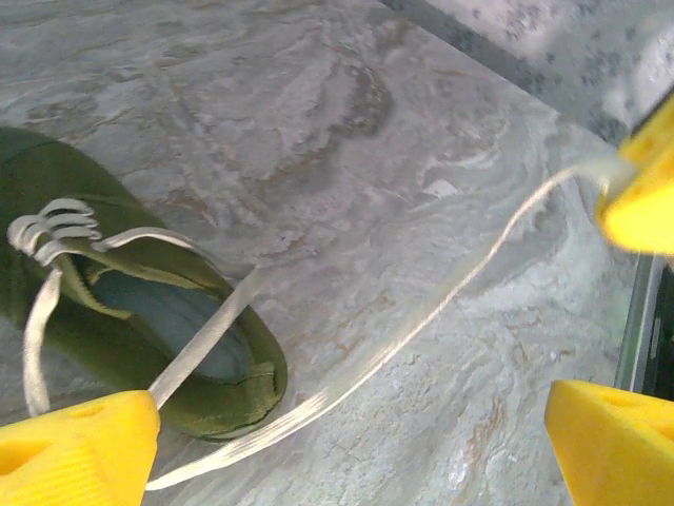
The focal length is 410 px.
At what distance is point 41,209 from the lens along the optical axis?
23.0 centimetres

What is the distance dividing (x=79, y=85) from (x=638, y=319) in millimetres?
527

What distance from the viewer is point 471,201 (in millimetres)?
388

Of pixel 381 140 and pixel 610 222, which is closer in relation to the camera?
pixel 610 222

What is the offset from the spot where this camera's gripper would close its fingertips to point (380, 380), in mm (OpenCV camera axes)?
(25, 51, 189)

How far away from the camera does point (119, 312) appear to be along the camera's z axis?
0.219 meters

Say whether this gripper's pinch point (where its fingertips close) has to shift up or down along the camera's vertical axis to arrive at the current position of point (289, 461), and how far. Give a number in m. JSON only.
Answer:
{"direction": "down", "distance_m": 0.088}

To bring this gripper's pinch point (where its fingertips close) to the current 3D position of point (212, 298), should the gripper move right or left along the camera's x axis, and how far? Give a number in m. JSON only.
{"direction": "left", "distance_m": 0.074}

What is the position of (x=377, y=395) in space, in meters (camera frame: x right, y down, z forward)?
(0.024, 0.095, 0.276)

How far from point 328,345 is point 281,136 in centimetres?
19.4

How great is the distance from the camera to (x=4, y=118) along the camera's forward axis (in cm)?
31.2

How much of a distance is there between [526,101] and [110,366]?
0.507m

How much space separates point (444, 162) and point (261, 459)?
306 mm

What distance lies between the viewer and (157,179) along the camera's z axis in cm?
31.8

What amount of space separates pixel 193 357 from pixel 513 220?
0.308 metres

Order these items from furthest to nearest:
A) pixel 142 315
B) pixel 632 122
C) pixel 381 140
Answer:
pixel 632 122 → pixel 381 140 → pixel 142 315

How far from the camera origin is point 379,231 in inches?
13.58

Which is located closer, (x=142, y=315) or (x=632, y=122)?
(x=142, y=315)

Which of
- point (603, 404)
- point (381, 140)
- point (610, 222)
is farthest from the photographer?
point (381, 140)

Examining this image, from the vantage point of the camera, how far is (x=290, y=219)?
1.080 ft

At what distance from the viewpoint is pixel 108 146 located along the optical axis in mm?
322

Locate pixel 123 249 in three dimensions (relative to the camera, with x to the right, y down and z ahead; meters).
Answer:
(-0.115, -0.002, 0.216)

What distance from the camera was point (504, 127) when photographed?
0.460 meters

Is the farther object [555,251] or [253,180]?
[555,251]

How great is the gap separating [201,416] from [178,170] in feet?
0.657

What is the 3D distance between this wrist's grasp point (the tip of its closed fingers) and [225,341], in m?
0.159

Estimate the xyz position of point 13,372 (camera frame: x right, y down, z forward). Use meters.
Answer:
(-0.187, 0.068, 0.232)
